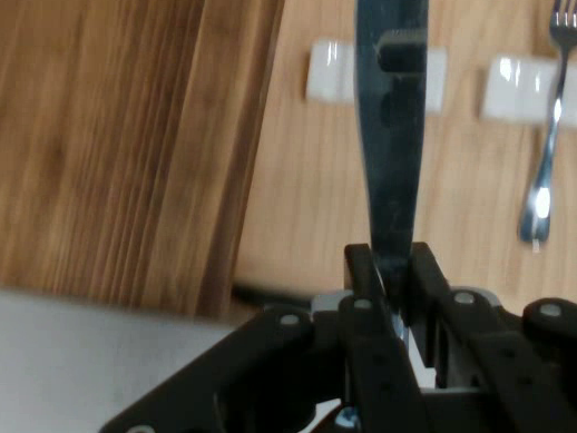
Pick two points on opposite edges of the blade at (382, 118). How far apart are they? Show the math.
Actual size ≈ 1.6 cm
Endpoints: (358, 118), (424, 120)
Size in the image = √((424 - 358)² + (120 - 118)²) = 66 px
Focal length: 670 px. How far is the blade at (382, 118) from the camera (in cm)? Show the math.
Distance = focal length × actual size / size in the image = 670 × 1.6 / 66 = 16.2 cm
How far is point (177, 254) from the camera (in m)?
0.407
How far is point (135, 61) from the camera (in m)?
0.435
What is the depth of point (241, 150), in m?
0.414
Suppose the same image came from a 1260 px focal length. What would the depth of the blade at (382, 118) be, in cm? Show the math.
Distance = focal length × actual size / size in the image = 1260 × 1.6 / 66 = 30.5 cm
